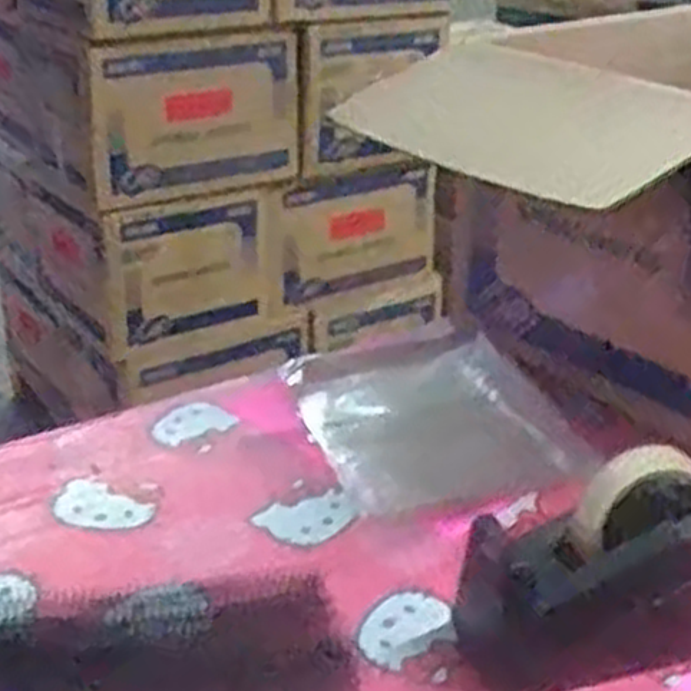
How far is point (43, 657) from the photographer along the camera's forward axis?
2.384 ft

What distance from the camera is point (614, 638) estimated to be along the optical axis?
70.2cm

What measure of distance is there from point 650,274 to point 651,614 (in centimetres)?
34.6

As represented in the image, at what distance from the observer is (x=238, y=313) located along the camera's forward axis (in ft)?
7.833

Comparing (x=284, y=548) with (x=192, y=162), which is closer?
(x=284, y=548)

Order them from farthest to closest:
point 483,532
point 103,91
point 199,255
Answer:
point 199,255 → point 103,91 → point 483,532

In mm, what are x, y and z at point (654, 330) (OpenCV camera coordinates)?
(263, -13, 969)

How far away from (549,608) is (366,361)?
0.467 meters

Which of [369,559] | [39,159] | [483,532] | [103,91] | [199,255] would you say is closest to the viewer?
[483,532]

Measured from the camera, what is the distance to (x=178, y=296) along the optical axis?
231.2 cm

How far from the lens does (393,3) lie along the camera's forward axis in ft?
7.699

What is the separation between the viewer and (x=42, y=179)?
2.668 metres

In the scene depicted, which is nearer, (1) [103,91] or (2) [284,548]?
(2) [284,548]

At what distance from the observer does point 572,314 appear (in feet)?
3.433

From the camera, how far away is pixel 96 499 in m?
0.889

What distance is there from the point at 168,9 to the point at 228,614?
1564 millimetres

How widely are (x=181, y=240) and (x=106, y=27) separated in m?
0.456

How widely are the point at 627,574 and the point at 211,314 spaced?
1745mm

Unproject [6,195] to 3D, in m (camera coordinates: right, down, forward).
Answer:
(-0.826, -0.364, 2.709)

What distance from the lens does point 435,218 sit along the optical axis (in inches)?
97.47

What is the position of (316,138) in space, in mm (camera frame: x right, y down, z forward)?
(-60, -424, 2287)

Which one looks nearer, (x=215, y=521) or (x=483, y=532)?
(x=483, y=532)

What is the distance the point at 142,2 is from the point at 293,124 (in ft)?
1.398
